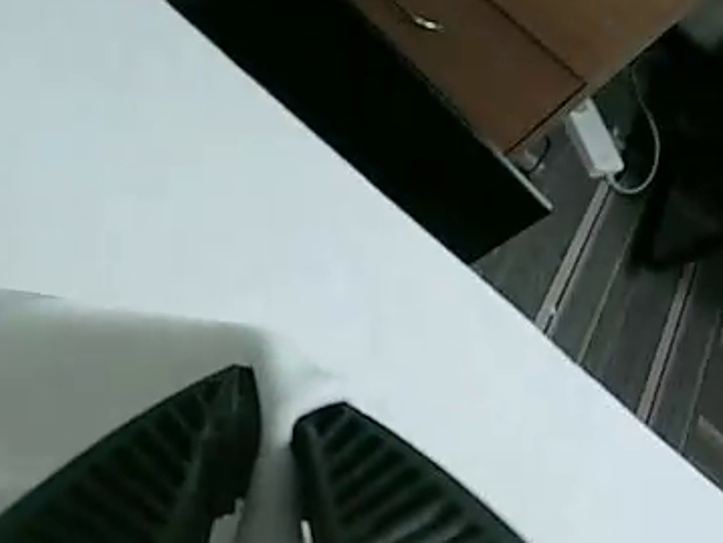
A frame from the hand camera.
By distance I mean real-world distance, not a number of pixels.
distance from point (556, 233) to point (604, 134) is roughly 0.33 m
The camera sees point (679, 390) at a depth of 1.79 m.
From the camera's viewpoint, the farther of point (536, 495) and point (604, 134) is point (604, 134).
